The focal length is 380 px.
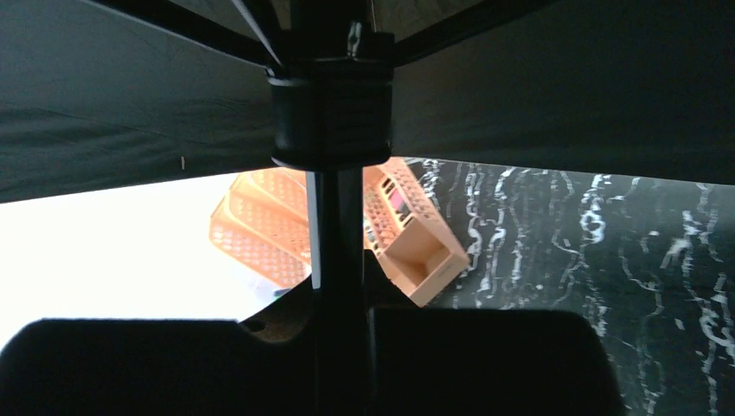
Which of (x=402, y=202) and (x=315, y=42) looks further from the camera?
(x=402, y=202)

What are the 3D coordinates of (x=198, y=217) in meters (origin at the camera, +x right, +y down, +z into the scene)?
(-0.342, 0.012, 0.756)

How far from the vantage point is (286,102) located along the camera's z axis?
92 mm

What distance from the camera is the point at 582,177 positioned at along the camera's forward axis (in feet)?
1.591

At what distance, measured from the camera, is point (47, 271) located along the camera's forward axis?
59.6cm

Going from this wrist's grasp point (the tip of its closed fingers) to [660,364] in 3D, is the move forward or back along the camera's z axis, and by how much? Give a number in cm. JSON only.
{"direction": "forward", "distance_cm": 20.3}

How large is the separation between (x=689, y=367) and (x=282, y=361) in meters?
0.436

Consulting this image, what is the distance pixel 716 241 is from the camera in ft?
1.168

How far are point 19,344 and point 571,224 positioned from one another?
0.524 m

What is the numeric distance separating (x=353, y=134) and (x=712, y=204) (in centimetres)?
44.2

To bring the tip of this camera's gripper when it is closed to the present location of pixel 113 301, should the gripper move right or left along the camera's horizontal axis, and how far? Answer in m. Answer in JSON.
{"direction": "left", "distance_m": 0.434}

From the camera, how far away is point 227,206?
751 millimetres

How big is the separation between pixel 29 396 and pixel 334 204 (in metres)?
0.072

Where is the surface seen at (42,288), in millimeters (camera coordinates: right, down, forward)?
(-517, 121, 590)

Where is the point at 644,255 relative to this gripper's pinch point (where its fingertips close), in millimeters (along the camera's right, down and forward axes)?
(302, 29, 247)

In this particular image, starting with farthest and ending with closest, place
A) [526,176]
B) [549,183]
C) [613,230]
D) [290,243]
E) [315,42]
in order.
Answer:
[290,243], [526,176], [549,183], [613,230], [315,42]

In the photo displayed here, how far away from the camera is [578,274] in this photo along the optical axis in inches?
17.38

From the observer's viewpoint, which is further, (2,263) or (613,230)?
(2,263)

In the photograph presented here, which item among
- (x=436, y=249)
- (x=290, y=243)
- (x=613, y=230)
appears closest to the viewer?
(x=613, y=230)

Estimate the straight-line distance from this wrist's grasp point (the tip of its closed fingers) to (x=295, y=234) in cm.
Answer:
68.9

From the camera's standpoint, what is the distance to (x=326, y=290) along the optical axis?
0.324 feet

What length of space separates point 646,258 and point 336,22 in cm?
44.1

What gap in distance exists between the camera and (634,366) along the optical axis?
0.367 meters

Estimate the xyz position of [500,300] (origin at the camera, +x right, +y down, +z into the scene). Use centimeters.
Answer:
(17.9, 12.0, 50.7)

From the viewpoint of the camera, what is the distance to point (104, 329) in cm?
3.3

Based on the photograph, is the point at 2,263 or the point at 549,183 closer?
the point at 549,183

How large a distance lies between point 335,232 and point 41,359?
0.235ft
